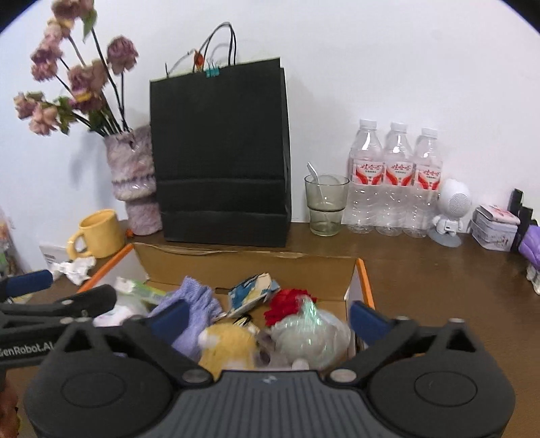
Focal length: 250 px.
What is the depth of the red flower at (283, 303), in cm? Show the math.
True size ≈ 5.5 cm
Opposite edges: (263, 314), (307, 291)
Apparent size = √((307 - 263)² + (314 - 291)²) = 50 px
Distance = focal length × true size / apparent size = 250 × 5.5 / 50 = 27.5 cm
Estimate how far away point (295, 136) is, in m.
0.472
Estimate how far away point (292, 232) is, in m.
0.514
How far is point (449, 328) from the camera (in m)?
0.071
